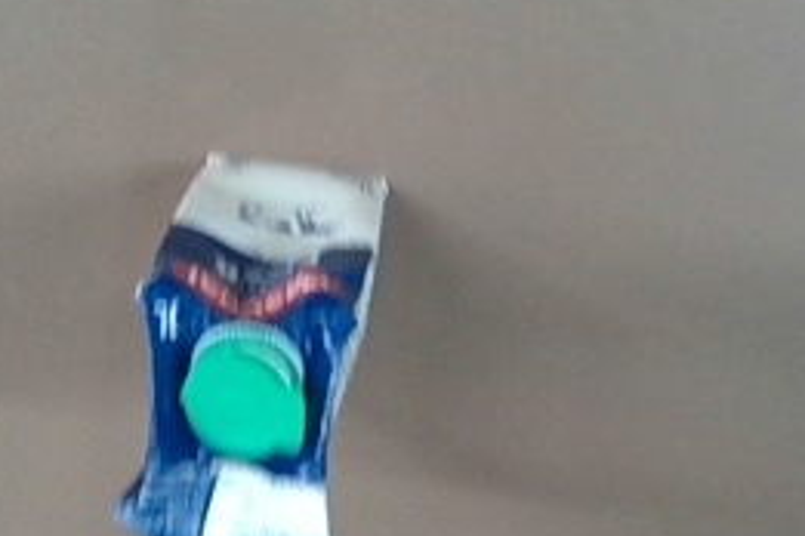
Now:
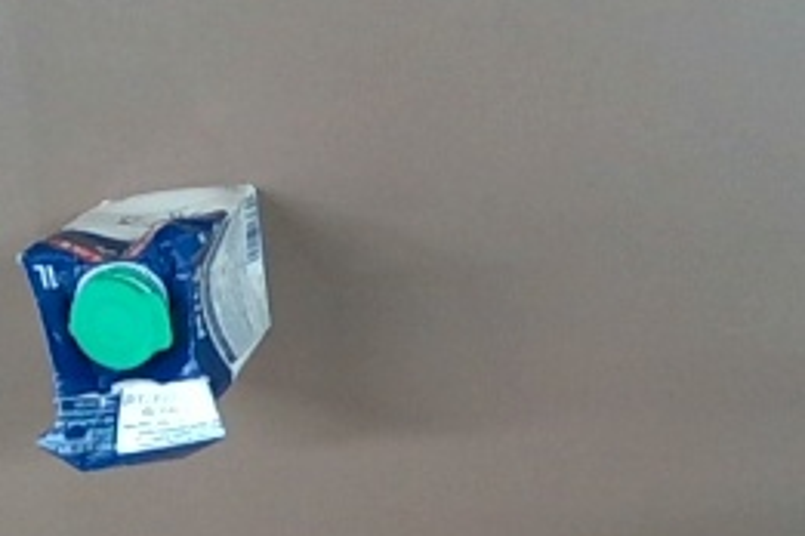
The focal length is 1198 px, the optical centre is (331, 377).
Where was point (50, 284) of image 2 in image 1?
[169, 334]
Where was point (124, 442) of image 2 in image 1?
[212, 534]
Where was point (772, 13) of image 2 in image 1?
out of view
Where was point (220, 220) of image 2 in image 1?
[366, 265]
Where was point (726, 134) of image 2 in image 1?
out of view
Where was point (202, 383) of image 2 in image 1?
[318, 490]
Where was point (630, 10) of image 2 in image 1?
out of view
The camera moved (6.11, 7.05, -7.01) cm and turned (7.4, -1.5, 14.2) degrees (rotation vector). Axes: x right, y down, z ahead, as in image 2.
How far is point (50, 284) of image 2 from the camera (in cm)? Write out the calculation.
Match in image 1: (169, 334)
Lens distortion: small
Without the rotation = (169, 334) rotated by (-7.4, 1.5, -14.2) degrees = (213, 525)
Shift in y = 525 − 284 = 241 px
Pixels from centre = 525 − 377 = 148 px
Depth = (focal length × move down − pixels from centre × move ahead) / shift = (1198 × 7.05 − 148 × (-7.01)) / 241 = (8445.9 − (-1037.48)) / 241 = 9483.38 / 241 = 39.4 cm
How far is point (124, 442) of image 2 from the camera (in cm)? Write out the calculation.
Match in image 1: (212, 534)
Lens distortion: small
Without the rotation = (212, 534) rotated by (-7.4, 1.5, -14.2) degrees = (303, 714)
Shift in y = 714 − 442 = 272 px
Pixels from centre = 714 − 377 = 337 px
Depth = (focal length × move down − pixels from centre × move ahead) / shift = (1198 × 7.05 − 337 × (-7.01)) / 272 = (8445.9 − (-2362.37)) / 272 = 10808.27 / 272 = 39.7 cm
